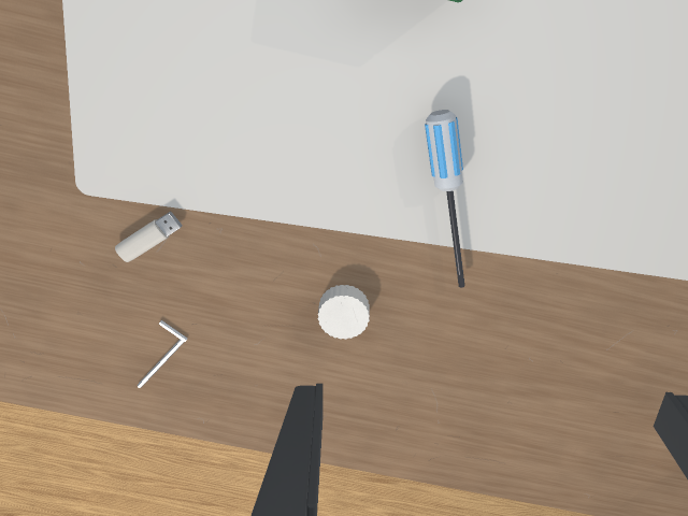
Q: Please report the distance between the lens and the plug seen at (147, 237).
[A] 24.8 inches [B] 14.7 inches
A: [B] 14.7 inches
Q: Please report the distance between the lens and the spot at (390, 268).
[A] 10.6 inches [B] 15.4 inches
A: [B] 15.4 inches
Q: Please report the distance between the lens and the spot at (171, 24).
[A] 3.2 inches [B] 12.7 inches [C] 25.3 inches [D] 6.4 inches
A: [B] 12.7 inches
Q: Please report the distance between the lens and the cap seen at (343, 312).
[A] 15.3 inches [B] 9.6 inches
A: [A] 15.3 inches
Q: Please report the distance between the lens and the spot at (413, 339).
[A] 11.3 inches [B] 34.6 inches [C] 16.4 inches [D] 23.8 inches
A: [C] 16.4 inches
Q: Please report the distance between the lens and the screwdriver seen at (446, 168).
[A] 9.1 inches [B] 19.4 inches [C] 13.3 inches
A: [C] 13.3 inches
